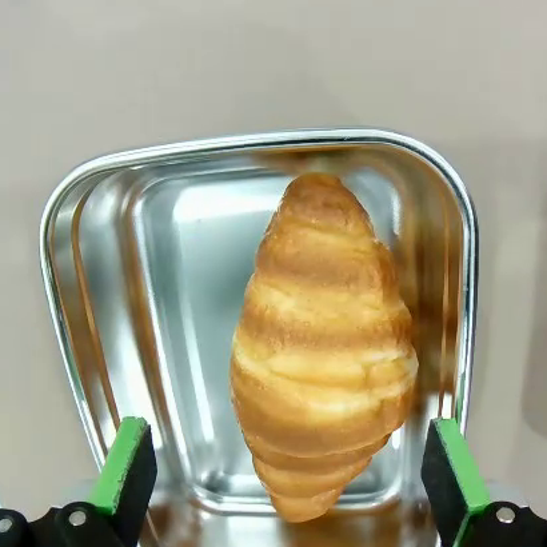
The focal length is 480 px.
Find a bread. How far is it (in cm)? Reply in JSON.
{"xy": [319, 338], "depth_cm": 15.1}
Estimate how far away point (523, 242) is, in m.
0.177
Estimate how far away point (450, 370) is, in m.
0.148
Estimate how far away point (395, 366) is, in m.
0.156
